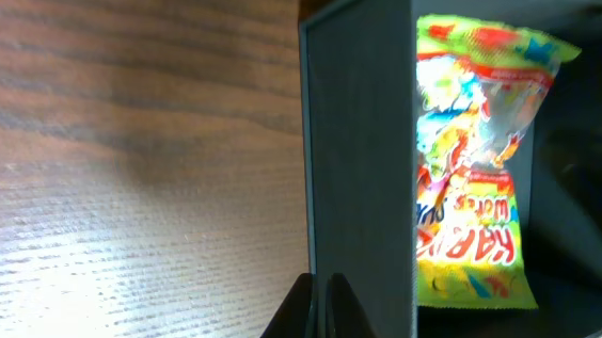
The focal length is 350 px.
Report the depth value at the surface at (153, 64). Measure in meters. No need to be exact.
0.15 m

Which is the far one, the surface at (410, 208) or the surface at (282, 230)?
the surface at (282, 230)

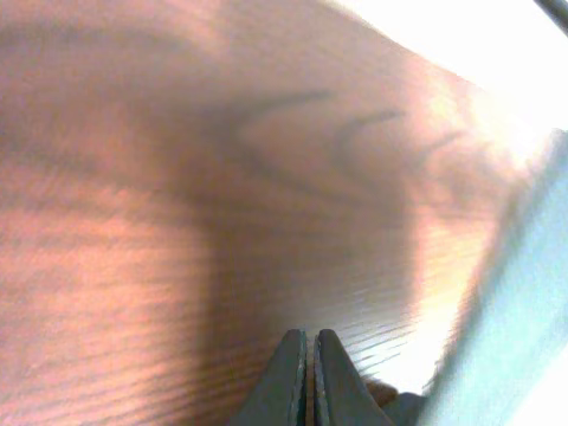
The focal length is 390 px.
Report the depth value at the surface at (23, 126). Measure in meters. No need to be exact.
0.15 m

Which is the far one, the surface at (194, 394) or the surface at (451, 292)?
the surface at (451, 292)

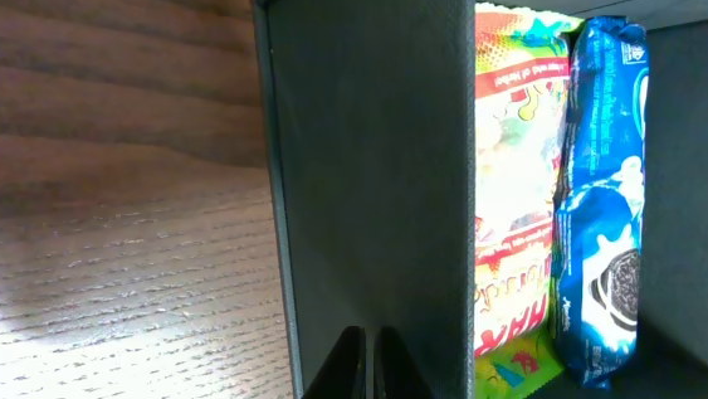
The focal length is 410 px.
Report the depth value at the surface at (289, 243). Measure in meters. No need to be exact.
0.14 m

Which is the far one, the surface at (77, 194) or the surface at (210, 307)?
the surface at (210, 307)

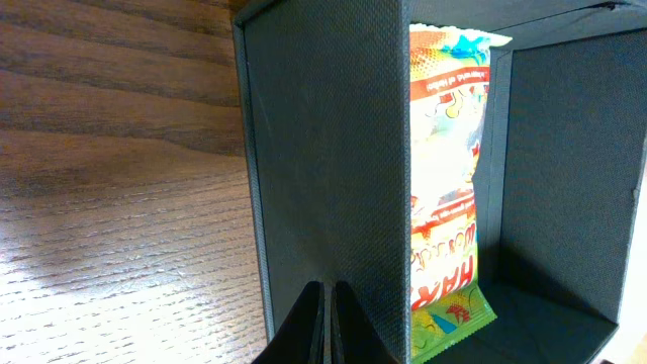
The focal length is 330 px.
Report the depth value at the surface at (249, 232). Measure in meters. No need to be exact.
0.14 m

Which is the far one, the surface at (60, 34) or the surface at (444, 30)?
the surface at (444, 30)

